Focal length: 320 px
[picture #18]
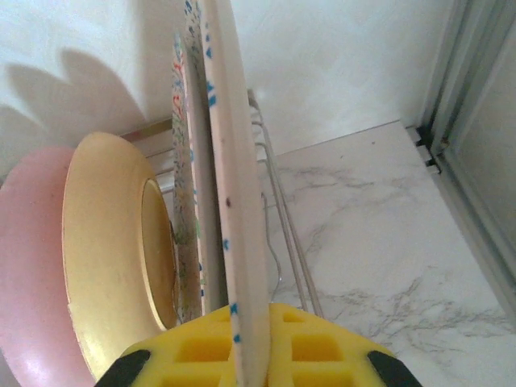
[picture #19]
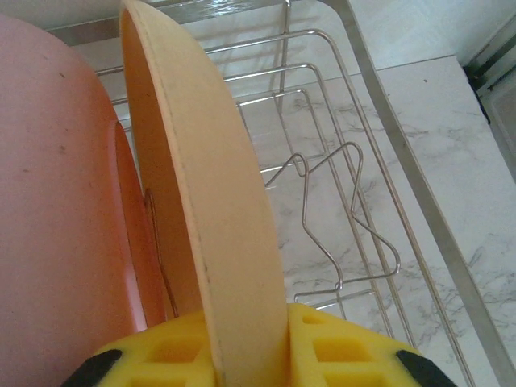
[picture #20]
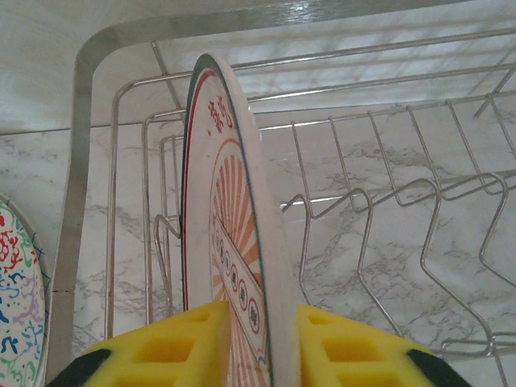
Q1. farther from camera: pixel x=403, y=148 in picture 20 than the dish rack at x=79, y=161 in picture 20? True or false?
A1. True.

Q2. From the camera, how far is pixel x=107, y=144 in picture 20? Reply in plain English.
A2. 26.8 cm.

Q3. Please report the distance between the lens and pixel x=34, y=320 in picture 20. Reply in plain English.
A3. About 20.5 cm from the camera.

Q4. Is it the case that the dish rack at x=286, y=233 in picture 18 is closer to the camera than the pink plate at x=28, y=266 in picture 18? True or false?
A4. False.

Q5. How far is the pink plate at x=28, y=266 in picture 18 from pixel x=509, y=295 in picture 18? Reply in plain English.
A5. Around 39.4 cm.

